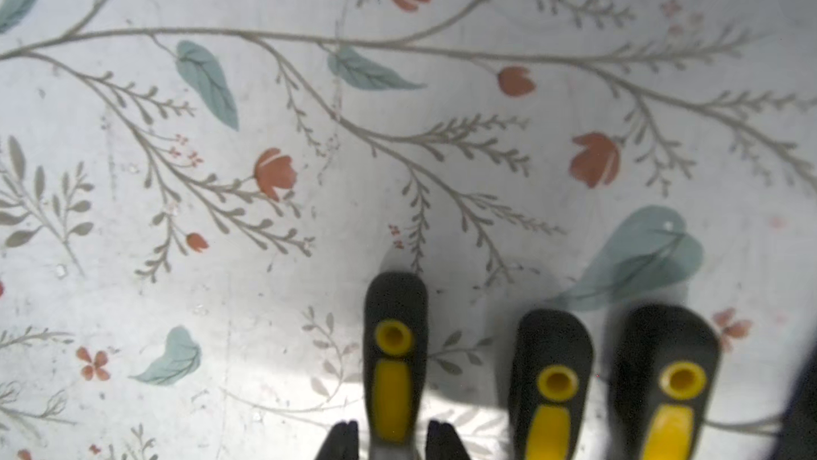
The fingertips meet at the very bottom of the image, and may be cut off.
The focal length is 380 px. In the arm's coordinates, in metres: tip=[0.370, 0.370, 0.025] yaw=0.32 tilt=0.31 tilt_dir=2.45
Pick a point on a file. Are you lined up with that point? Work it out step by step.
File: at (394, 351)
Spot straight below the gripper: (398, 442)
Offset right in the picture ≈ 0.000 m
Offset up in the picture ≈ 0.025 m
Picture right, in the arm's axes = (cos(yaw), sin(yaw)) = (cos(0.32), sin(0.32)) = (0.949, 0.315)
Picture up, in the arm's axes = (-sin(yaw), cos(yaw)) = (-0.315, 0.949)
Move = offset right × picture right + offset up × picture up = 0.000 × (0.949, 0.315) + 0.025 × (-0.315, 0.949) = (-0.008, 0.024) m
New position = tip + move = (0.370, 0.370) + (-0.008, 0.024) = (0.362, 0.394) m
Length of the move = √((-0.008)² + 0.024²) = 0.025 m
Lined up (within 0.02 m)? 0.025 ≥ 0.02, so no
